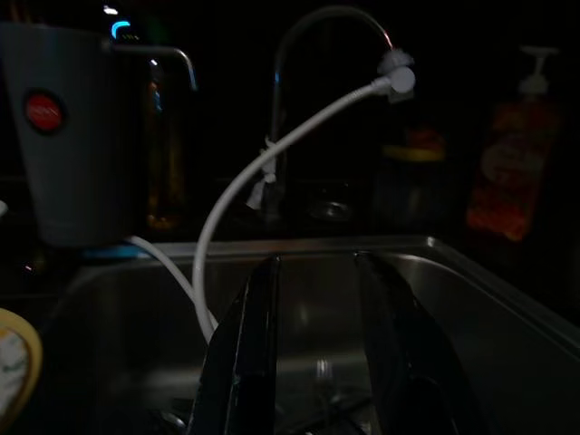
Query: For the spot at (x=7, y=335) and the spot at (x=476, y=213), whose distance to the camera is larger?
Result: the spot at (x=476, y=213)
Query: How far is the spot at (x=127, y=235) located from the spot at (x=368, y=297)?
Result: 0.465 metres
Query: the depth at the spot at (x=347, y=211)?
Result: 0.629 metres
